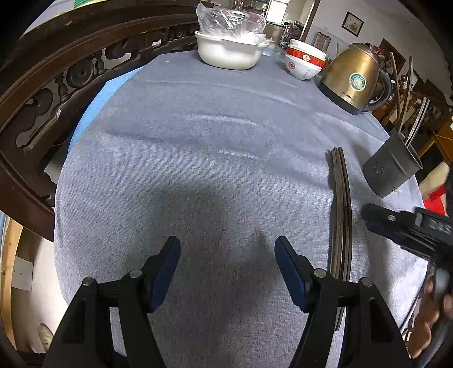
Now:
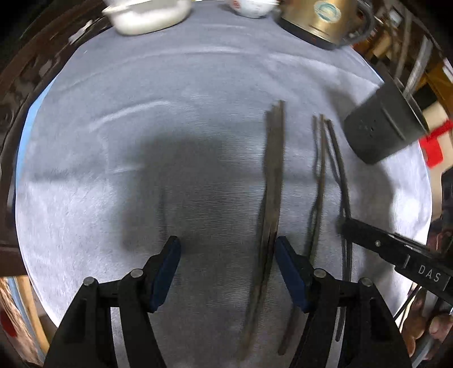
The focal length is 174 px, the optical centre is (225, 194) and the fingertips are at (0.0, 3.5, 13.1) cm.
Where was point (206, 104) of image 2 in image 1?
[281, 134]
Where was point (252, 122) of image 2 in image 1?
[310, 153]
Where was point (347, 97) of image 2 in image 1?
[365, 151]
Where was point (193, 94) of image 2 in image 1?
[272, 126]
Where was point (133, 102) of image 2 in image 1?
[227, 115]
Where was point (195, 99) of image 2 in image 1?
[273, 129]
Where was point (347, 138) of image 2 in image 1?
[364, 176]
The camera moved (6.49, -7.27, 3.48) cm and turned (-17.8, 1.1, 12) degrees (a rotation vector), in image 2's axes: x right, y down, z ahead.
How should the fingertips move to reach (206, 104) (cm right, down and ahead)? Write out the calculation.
In image 1: (281, 134)
Lens distortion: too large to triangulate
Estimated depth ~ 14.8 cm
Right of the camera ~ -1.8 cm
Down from the camera ~ -8.5 cm
Offset = (right, down, depth) - fingertips = (-1.8, -8.5, 14.8) - (0.0, 3.5, 13.1) = (-1.8, -12.0, 1.7) cm
Is that point where the fingertips would close? no
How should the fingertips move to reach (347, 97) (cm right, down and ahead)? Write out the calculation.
In image 1: (365, 151)
Lens distortion: large, but it has little effect on this depth
With the camera's turn undone = (365, 151) rotated by (17.8, -1.1, -12) degrees = (363, 54)
Parallax in y = 54 - 97 = -43 px
Pixels from centre = 54 - 194 = -140 px
Depth = (focal length * move down - pixels from centre * move ahead) / parallax = (174 * (-7.27) - (-140) * 3.48) / (-43) = (-1264.98 - (-487.2)) / (-43) = -777.78 / (-43) = 18.1 cm
Right of the camera ~ 18.1 cm
Down from the camera ~ -14.4 cm
Offset = (right, down, depth) - fingertips = (18.1, -14.4, 18.1) - (0.0, 3.5, 13.1) = (18.1, -17.9, 5.0) cm
Is that point where the fingertips would close? no
